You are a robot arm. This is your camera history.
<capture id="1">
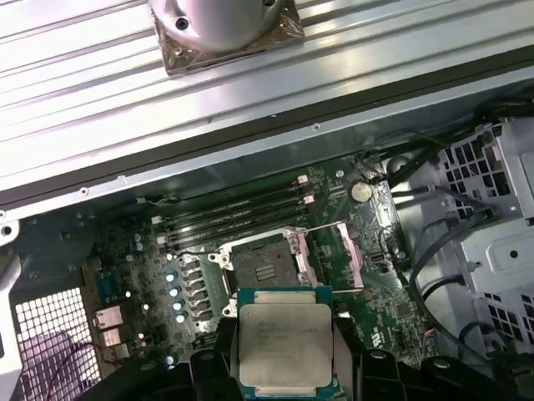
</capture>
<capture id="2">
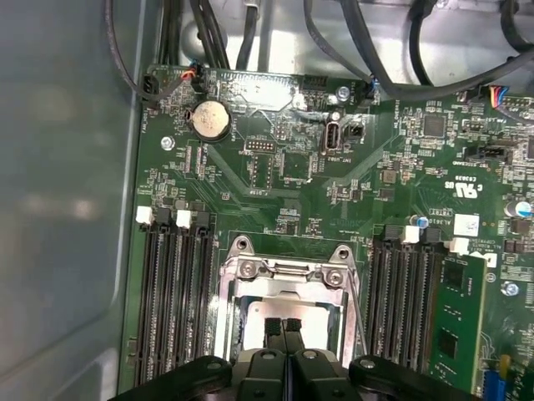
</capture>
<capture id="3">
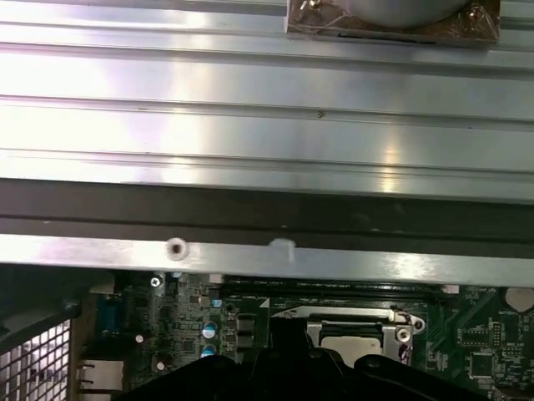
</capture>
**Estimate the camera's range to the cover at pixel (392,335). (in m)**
0.214 m.

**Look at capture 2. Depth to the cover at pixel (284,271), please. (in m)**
0.176 m.

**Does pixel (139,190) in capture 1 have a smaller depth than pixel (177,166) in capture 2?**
No.

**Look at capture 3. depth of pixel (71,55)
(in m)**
0.246 m.

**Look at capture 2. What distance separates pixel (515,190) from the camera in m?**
0.180 m.

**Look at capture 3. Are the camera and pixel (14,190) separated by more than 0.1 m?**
No.

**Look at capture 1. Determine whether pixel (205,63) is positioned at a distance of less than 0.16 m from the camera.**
No.

